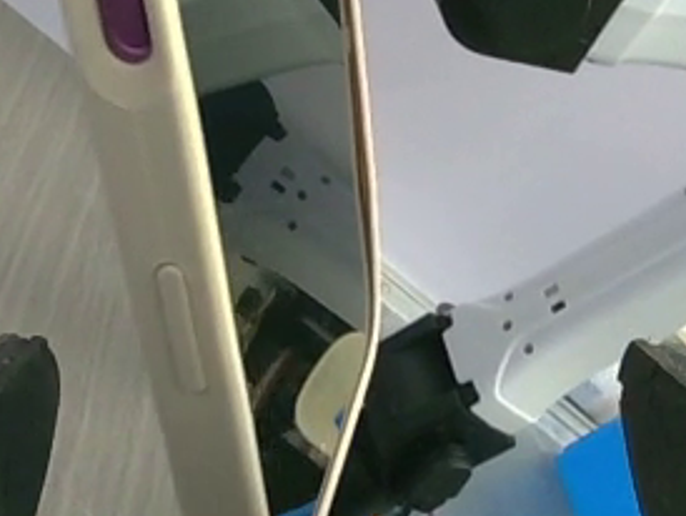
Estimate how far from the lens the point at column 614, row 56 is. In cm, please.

34.0

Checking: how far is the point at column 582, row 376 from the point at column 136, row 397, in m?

0.246

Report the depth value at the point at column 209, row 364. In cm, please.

10.7

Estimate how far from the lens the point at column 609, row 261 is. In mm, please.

505

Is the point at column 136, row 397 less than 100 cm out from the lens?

Yes

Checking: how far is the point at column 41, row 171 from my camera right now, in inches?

23.8

